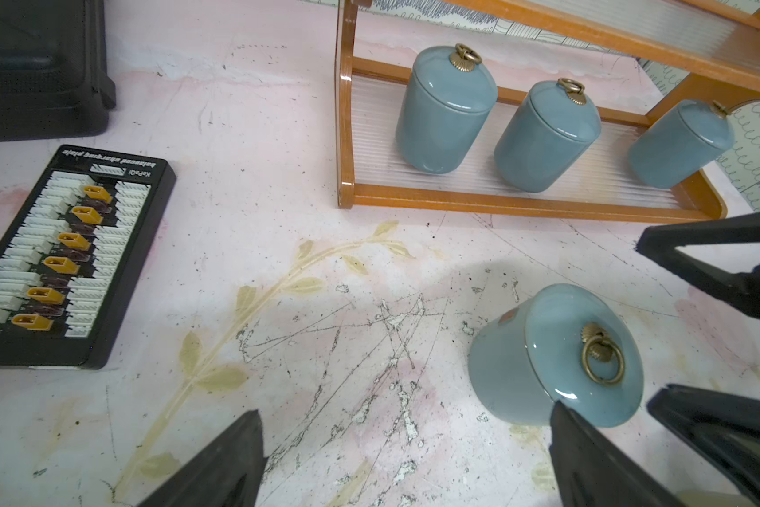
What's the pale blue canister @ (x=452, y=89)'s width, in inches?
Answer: 2.8 inches
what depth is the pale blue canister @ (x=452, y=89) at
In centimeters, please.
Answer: 23.3 centimeters
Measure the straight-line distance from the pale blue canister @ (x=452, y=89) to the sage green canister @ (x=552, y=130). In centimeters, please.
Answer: 9.9 centimeters
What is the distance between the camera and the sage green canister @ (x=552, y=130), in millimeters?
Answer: 262 millimeters
